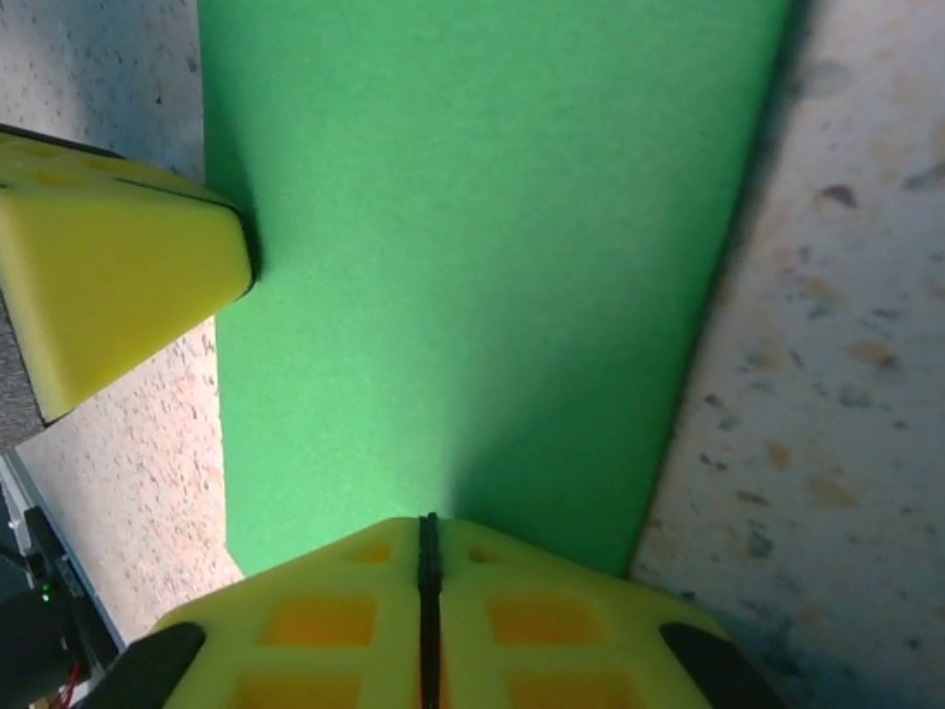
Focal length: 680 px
The distance separating the green sheet seen at <483, 95> from the fingertips is 0.061m.
